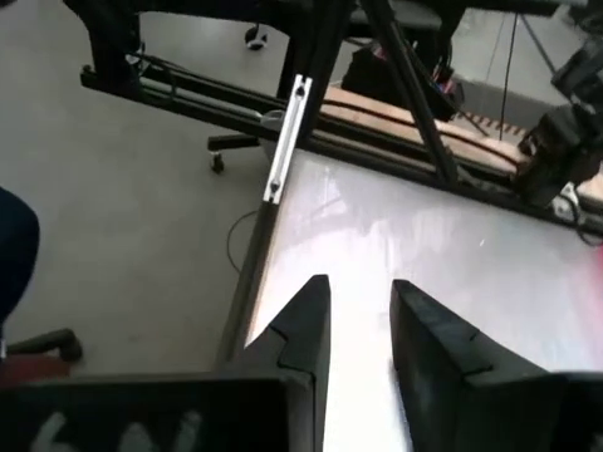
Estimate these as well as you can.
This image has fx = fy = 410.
Q1. In this picture, how far from the camera is the spot at [465, 190]? (in inches)
A1. 22 inches from the camera.

Q2. How far away from the viewer does the spot at [307, 93] sit? (in inches)
A2. 19 inches, roughly.

Q3. Taking the spot at [274, 247] as the closer one, how much farther is the spot at [182, 99]? (in inches)
A3. Estimated 4 inches.

Q4. Say the depth of the spot at [161, 355]. (in inches)
A4. Roughly 46 inches.

Q5. How far is it from the spot at [182, 99] over to the spot at [307, 93]? (in inches)
A5. Just about 7 inches.

